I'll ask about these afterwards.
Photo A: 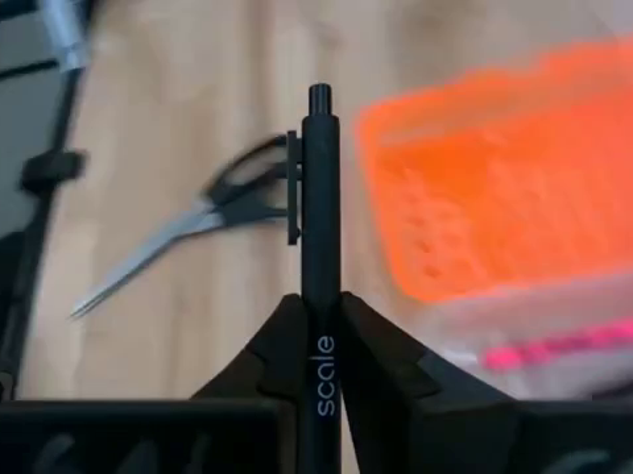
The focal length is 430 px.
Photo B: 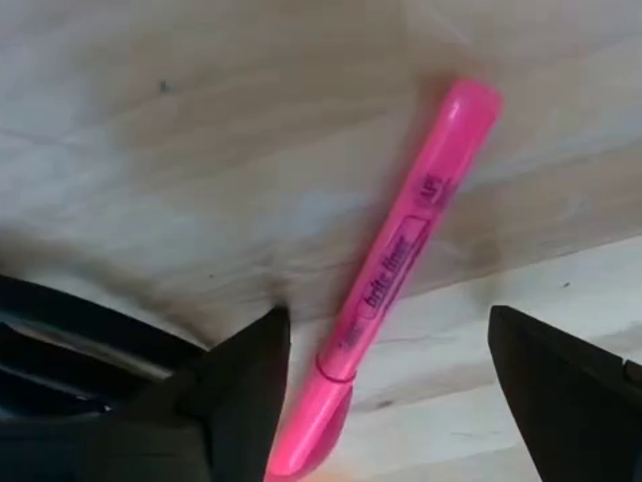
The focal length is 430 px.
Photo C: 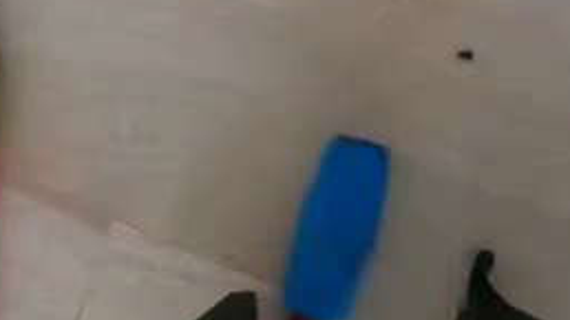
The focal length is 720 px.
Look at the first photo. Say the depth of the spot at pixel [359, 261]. About 0.262 m
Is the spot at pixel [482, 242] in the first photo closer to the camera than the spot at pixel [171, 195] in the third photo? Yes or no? No
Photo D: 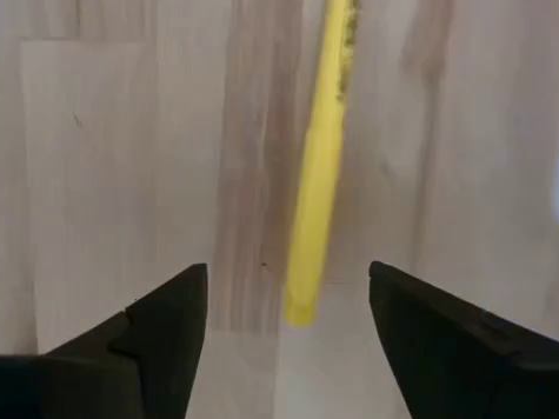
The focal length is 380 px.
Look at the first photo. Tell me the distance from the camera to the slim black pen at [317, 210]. About 0.102 m
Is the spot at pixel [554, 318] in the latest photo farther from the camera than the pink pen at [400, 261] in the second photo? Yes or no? Yes
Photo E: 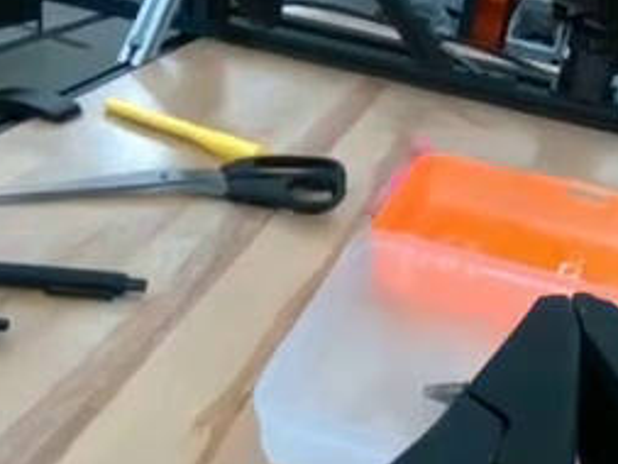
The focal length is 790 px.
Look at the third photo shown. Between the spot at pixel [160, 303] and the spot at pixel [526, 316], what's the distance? About 0.051 m
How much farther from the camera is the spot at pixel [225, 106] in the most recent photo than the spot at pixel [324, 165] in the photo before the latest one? 0.495 m
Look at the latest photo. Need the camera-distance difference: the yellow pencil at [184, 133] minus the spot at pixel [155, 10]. About -0.136 m
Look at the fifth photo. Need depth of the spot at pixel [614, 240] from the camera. About 0.458 m
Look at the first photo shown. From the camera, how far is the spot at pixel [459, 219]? About 0.262 m
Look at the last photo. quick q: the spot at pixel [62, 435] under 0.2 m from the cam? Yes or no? No
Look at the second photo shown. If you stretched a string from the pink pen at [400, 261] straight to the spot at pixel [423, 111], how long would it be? About 0.031 m
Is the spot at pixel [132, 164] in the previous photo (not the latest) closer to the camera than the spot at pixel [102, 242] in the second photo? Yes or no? No
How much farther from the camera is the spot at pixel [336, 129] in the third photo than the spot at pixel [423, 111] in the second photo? 0.022 m
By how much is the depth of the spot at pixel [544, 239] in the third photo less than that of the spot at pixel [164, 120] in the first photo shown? 0.237 m
